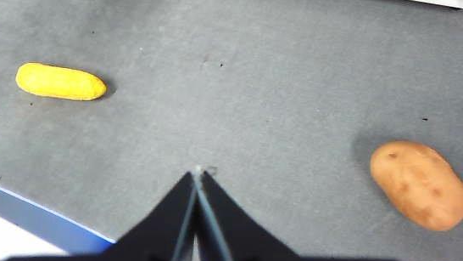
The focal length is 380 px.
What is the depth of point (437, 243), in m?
0.37
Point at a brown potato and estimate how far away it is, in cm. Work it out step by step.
Location: (416, 178)
Edges: (393, 204), (447, 163)
Span in pixels = sqrt((447 - 393)^2 + (204 - 163)^2) = 68 px
True span ≈ 6.2 cm
Distance = focal length * true span / span in pixels = 380 * 6.2 / 68 = 34.6 cm
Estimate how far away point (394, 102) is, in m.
0.44
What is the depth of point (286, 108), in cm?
46.9
